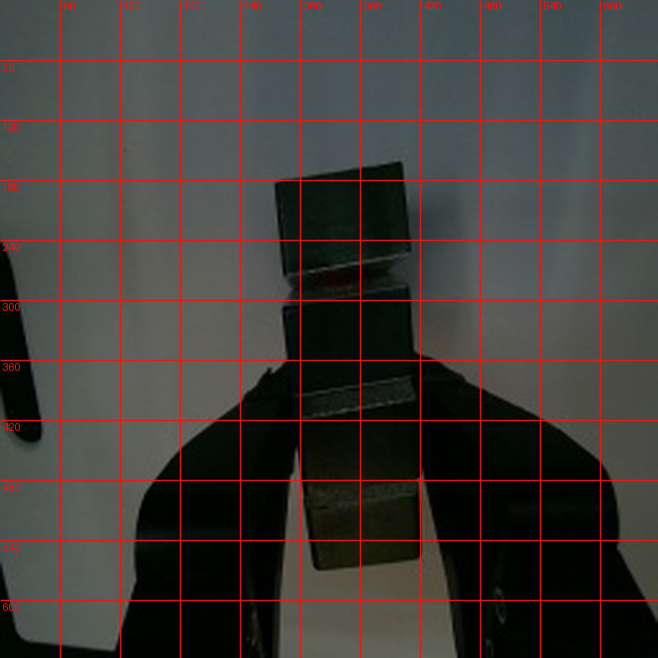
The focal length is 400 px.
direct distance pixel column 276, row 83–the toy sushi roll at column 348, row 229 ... 7.9cm.
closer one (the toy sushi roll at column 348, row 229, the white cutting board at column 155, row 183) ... The toy sushi roll.
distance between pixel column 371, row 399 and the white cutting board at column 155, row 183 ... 12.8cm.
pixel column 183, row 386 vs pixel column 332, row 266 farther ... Pixel column 183, row 386.
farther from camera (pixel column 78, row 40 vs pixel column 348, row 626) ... Pixel column 348, row 626.
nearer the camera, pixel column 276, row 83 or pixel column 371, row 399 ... Pixel column 371, row 399.
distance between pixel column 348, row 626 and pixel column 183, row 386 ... 12.3cm.
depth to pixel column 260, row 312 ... 17.9cm.
